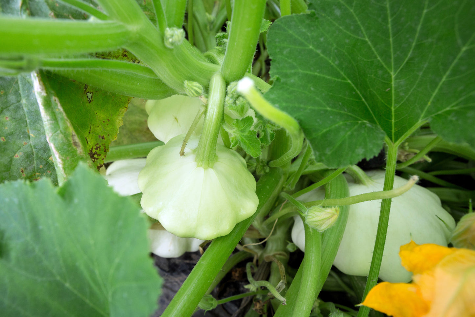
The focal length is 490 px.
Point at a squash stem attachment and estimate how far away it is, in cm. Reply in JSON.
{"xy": [212, 122], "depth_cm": 35.5}
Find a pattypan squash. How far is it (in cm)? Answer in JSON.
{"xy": [401, 227], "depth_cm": 47.3}
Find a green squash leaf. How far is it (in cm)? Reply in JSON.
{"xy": [90, 115], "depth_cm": 41.9}
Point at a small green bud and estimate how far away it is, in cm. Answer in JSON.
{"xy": [321, 217], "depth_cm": 37.9}
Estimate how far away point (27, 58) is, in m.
0.271
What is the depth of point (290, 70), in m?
0.348
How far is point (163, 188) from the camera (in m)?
0.383
